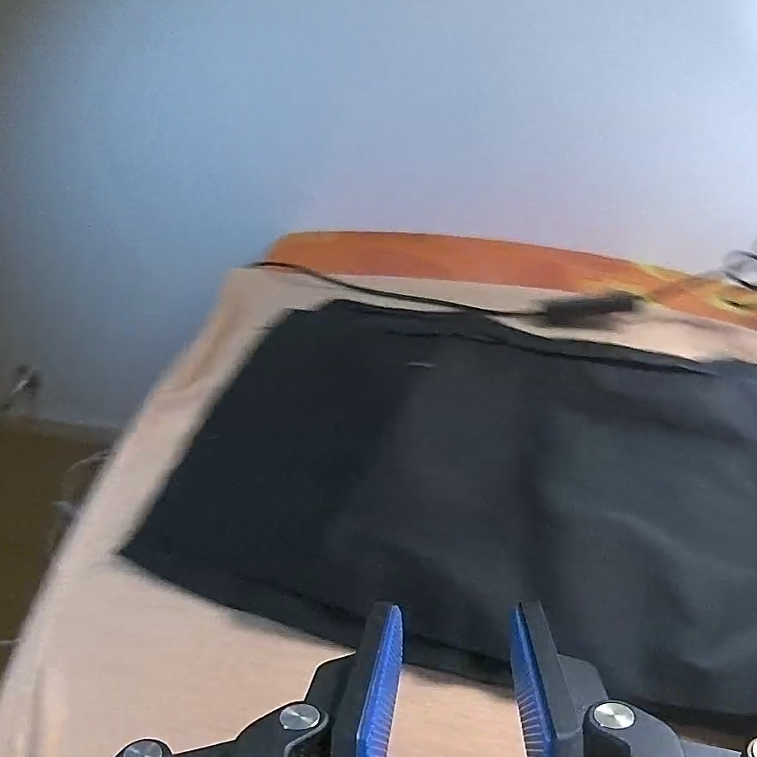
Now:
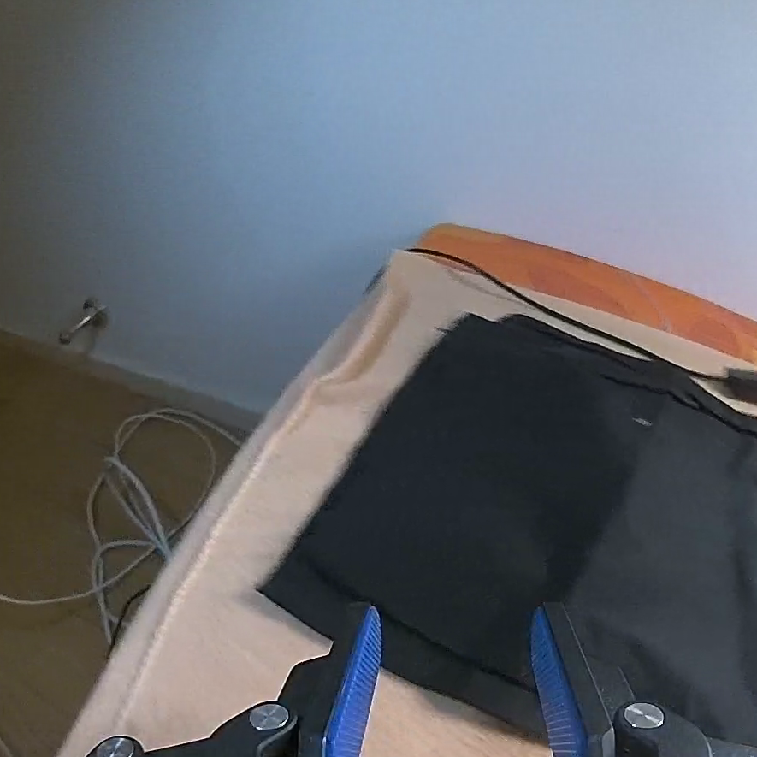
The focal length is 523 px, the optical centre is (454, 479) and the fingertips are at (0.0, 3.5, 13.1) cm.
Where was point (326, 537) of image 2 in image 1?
[167, 508]
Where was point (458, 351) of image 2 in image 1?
[277, 343]
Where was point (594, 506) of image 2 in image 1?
[369, 446]
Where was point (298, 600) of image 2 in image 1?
[150, 557]
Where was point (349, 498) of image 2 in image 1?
[182, 476]
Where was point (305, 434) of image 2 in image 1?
[153, 436]
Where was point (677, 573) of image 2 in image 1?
[452, 491]
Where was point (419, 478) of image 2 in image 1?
[234, 451]
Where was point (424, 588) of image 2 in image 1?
[235, 533]
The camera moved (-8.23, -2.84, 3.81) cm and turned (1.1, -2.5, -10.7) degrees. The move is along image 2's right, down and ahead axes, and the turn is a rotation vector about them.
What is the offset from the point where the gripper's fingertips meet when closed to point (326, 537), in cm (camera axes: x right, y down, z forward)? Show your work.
Same point in image 1: (167, 508)
Lens distortion: too large to triangulate
Depth ≈ 19.4 cm
Right of the camera ≈ -4.9 cm
Down from the camera ≈ 2.2 cm
From the fingertips = (right, down, depth) - fingertips = (-4.9, 2.2, 19.4) - (0.0, 3.5, 13.1) = (-4.9, -1.3, 6.3) cm
Between the fingers? no
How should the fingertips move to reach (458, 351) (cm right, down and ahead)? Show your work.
Same point in image 1: (277, 343)
Lens distortion: too large to triangulate
Depth ≈ 26.9 cm
Right of the camera = (x - centre x) × depth / focal length = (458 - 454) × 26.9 / 523 = 0.2 cm
Down from the camera = (y - centre y) × depth / focal length = (351 - 479) × 26.9 / 523 = -6.6 cm
From the fingertips = (right, down, depth) - fingertips = (0.2, -6.6, 26.9) - (0.0, 3.5, 13.1) = (0.2, -10.1, 13.8) cm
Between the fingers? no
